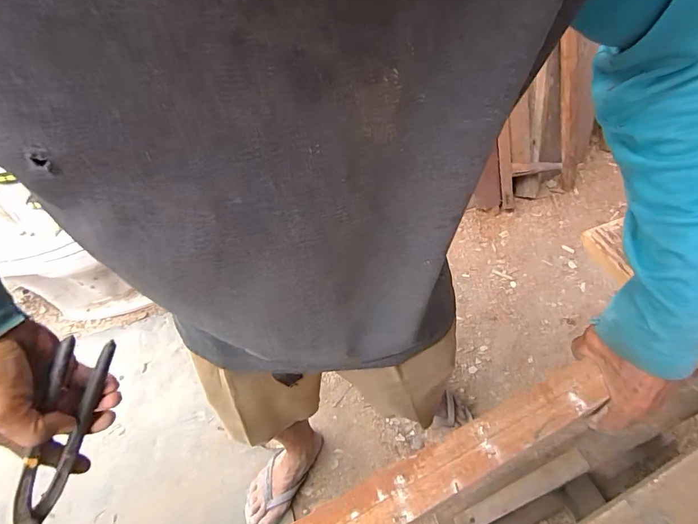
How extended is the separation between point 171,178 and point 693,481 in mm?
452

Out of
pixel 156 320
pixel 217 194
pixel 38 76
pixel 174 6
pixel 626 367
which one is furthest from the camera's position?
pixel 156 320

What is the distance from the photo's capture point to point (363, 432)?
112.8 centimetres

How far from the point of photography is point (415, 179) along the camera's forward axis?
0.830ft

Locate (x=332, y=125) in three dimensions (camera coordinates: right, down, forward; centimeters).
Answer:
(-0.8, -6.7, 19.5)

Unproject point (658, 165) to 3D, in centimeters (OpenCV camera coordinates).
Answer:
(24.3, -7.6, 29.5)

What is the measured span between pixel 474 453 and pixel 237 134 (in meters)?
0.309

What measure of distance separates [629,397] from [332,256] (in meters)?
0.295

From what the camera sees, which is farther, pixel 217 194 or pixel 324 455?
pixel 324 455

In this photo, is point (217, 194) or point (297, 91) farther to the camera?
point (217, 194)

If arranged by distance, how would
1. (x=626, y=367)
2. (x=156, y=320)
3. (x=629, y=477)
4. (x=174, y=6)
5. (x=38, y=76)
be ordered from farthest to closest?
(x=156, y=320) > (x=629, y=477) > (x=626, y=367) > (x=38, y=76) > (x=174, y=6)

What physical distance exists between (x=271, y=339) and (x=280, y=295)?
0.272 ft

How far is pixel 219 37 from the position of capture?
14.6 centimetres

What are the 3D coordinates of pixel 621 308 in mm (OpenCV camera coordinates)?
(243, 41, 344)

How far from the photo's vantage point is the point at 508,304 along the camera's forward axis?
1.307 metres

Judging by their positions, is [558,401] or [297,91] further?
[558,401]

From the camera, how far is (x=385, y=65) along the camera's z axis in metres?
0.177

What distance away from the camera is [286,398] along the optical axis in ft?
2.188

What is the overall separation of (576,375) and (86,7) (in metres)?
0.430

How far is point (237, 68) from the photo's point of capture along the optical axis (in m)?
0.158

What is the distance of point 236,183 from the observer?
0.213 m

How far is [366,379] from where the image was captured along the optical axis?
1.914 feet

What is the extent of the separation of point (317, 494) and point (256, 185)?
1030 mm
